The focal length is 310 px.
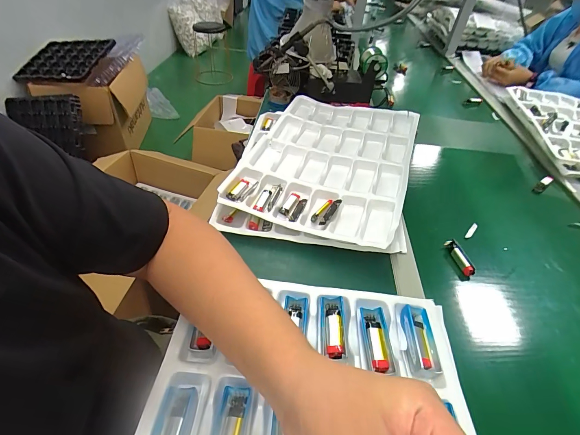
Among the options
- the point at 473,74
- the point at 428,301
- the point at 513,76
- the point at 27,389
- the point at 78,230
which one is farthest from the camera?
the point at 473,74

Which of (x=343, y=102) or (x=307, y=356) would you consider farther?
(x=343, y=102)

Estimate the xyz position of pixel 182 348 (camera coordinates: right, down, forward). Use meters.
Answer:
(-0.118, 0.144, 0.341)

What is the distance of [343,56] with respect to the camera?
49.93 inches

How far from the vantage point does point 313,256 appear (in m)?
0.52

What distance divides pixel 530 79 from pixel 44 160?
1524mm

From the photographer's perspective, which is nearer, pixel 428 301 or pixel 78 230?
pixel 78 230

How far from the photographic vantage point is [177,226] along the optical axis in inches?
12.76

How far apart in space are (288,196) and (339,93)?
0.53 meters

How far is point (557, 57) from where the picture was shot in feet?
4.61

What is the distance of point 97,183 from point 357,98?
877 millimetres

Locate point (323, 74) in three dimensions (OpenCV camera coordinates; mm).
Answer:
(99, -418, 908)

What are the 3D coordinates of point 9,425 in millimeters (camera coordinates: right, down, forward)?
(-182, 136, 202)

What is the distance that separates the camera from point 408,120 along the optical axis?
776 millimetres

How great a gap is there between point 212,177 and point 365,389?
1.14m

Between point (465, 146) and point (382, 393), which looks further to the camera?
point (465, 146)

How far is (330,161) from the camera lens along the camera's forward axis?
63.1 centimetres

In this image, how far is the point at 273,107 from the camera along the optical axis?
0.93 m

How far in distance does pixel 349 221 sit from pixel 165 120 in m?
2.42

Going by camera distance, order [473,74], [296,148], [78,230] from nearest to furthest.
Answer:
[78,230]
[296,148]
[473,74]

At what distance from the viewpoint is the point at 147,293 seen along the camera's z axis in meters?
0.90

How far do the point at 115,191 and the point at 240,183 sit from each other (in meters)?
0.31

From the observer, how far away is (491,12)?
5.873 ft
